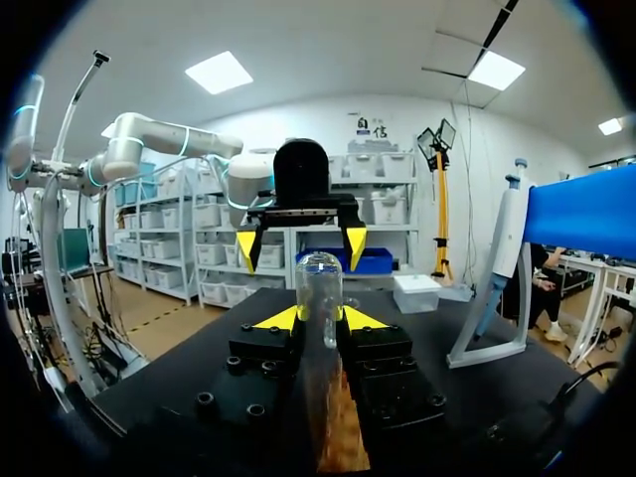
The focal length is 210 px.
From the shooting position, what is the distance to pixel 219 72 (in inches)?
60.95

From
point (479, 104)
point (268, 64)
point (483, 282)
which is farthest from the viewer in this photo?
point (479, 104)

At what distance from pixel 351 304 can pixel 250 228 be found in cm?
23.9

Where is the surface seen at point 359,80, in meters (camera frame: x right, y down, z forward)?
(0.435, -1.770, 1.967)

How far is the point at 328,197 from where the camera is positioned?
260 millimetres

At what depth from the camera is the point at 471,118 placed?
6.616ft

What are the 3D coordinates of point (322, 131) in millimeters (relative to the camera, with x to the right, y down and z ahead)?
(4, -1219, 2345)

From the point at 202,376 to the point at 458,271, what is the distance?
103.12 inches

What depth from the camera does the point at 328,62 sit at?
1.649 meters

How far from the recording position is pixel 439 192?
160.1 centimetres

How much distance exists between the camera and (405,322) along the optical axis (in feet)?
1.368

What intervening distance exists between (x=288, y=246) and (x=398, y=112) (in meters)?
2.075

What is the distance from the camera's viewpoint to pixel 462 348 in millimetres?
228

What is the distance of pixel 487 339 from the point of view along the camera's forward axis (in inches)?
10.59

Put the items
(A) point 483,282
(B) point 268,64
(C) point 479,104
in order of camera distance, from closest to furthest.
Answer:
1. (A) point 483,282
2. (B) point 268,64
3. (C) point 479,104

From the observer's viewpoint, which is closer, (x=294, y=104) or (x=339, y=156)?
(x=339, y=156)

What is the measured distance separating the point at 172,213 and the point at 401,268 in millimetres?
2664

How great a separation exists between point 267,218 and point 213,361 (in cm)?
26.3

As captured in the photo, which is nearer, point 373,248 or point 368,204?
point 368,204

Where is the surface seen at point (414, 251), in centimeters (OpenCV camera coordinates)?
(97.2, 20.6, 204.5)

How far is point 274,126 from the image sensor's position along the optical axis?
2440 mm

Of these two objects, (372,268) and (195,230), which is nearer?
(372,268)

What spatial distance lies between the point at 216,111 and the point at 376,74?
225.0 centimetres
